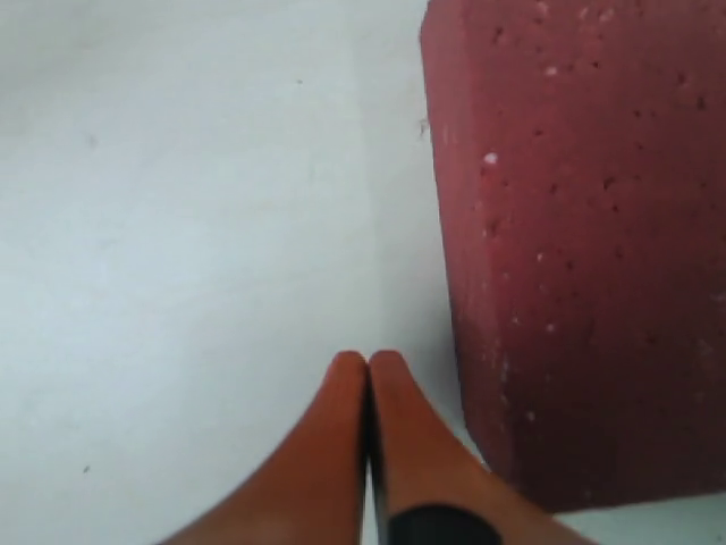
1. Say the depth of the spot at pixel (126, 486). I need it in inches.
Looks like 6.4 in.
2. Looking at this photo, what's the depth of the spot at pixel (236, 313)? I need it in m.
It's 0.162 m away.
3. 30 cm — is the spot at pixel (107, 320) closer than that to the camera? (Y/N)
Y
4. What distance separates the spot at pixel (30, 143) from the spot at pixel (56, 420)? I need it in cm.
Somewhere around 7.8 cm.
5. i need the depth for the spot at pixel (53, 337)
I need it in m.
0.159 m from the camera.
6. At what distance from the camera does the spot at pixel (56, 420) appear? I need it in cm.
The depth is 16.0 cm.
